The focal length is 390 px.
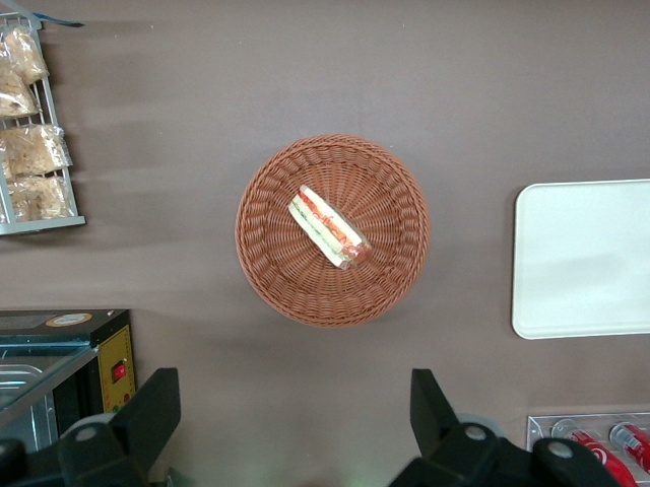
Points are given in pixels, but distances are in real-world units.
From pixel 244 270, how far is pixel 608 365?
632 millimetres

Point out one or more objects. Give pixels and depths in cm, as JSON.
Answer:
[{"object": "tray", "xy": [583, 254], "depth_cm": 63.4}]

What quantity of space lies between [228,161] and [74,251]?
0.930ft

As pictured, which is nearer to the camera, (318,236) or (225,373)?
(318,236)

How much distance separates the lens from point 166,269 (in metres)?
0.629

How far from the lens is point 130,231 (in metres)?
0.618

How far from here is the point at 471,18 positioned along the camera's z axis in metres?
0.579

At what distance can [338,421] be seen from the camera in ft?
2.203

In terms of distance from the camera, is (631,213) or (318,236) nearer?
(318,236)

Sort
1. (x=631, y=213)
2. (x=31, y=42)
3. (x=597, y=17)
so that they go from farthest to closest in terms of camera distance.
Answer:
1. (x=631, y=213)
2. (x=597, y=17)
3. (x=31, y=42)

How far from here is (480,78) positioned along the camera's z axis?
1.940 ft

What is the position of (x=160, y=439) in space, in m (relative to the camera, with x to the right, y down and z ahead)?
(-0.054, 0.062, 0.127)

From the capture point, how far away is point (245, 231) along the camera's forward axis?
0.563 m

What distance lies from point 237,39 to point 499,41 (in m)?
0.389

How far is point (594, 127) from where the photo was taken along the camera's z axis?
0.605m

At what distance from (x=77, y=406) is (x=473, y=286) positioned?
60.7cm

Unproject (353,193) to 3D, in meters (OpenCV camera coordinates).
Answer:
(0.040, -0.085, 0.601)

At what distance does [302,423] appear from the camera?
2.199 ft
